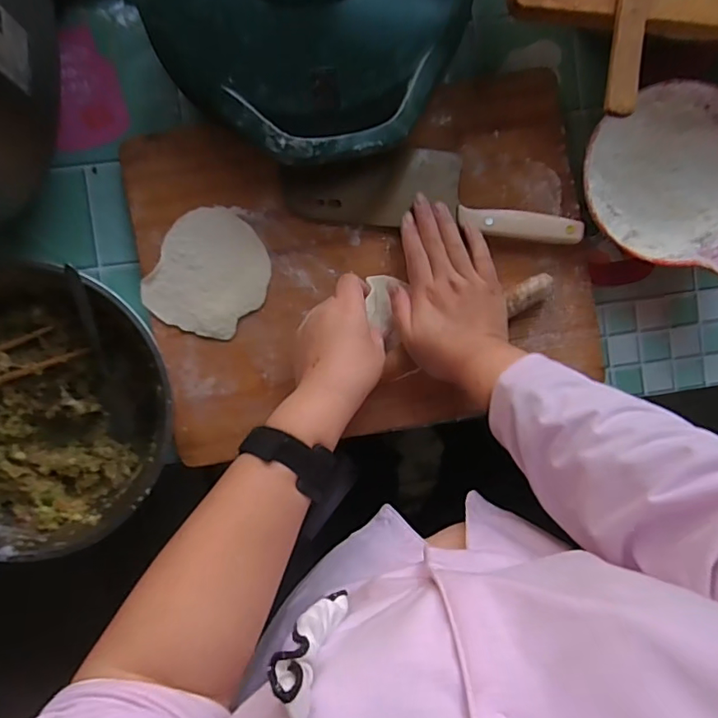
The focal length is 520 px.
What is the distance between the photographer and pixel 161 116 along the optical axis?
1.705 feet

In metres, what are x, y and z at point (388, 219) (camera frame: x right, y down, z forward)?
(0.028, -0.135, 0.509)

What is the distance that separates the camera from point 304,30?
0.42m

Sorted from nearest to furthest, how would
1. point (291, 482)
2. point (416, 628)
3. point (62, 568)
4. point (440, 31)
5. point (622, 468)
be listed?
point (416, 628)
point (622, 468)
point (291, 482)
point (440, 31)
point (62, 568)

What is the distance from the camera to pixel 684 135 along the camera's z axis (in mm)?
504

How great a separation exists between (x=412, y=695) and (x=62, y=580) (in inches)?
26.94

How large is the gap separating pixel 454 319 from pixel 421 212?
0.11m

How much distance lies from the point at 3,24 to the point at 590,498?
51.4cm

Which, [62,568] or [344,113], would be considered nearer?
[344,113]

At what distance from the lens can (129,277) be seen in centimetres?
53.4

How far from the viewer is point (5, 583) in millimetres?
627

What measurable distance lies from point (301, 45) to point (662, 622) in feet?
1.47

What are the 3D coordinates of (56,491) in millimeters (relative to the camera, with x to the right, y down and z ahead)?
(-284, 125, 491)

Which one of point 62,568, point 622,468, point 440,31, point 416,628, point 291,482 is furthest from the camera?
point 62,568

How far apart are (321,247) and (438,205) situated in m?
0.12

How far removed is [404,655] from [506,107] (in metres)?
0.50

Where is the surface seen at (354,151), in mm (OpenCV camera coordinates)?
(-4, -161, 407)

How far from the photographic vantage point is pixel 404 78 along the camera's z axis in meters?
0.43

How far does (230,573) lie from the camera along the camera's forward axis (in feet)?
1.04

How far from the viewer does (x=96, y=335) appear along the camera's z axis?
0.47 meters

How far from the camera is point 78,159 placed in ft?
1.69

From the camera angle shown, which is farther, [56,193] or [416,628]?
[56,193]

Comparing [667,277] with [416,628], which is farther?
[667,277]
